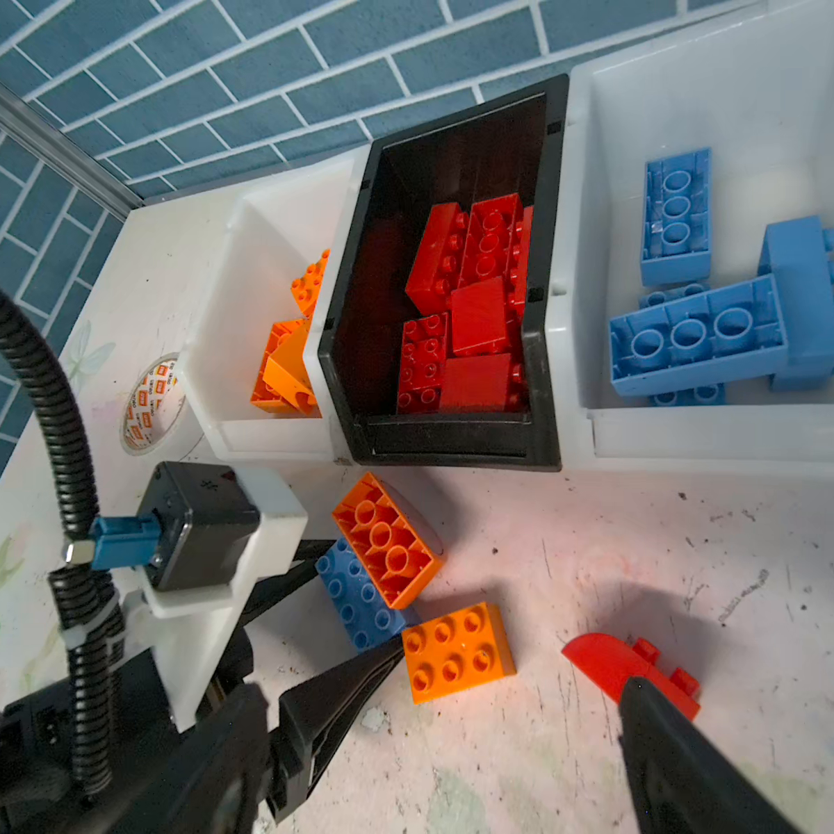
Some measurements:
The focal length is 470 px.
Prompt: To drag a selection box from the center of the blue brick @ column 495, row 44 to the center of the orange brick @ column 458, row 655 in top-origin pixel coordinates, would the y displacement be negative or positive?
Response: positive

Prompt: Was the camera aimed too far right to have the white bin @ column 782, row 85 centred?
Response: no

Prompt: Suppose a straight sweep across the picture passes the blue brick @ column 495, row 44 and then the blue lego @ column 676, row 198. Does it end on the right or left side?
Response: right

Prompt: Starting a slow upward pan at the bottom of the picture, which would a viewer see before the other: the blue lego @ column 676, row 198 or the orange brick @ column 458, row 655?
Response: the orange brick

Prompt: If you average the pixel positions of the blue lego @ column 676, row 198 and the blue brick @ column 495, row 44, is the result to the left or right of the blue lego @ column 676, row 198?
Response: left

